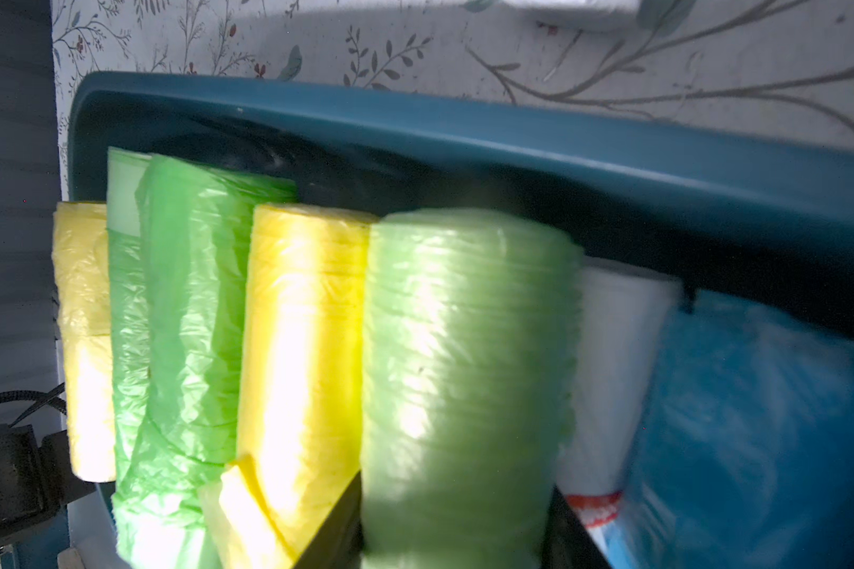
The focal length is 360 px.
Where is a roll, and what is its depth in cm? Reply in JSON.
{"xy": [470, 318], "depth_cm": 6.4}
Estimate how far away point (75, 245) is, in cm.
16.0
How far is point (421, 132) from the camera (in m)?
0.07
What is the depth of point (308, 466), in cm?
9.0
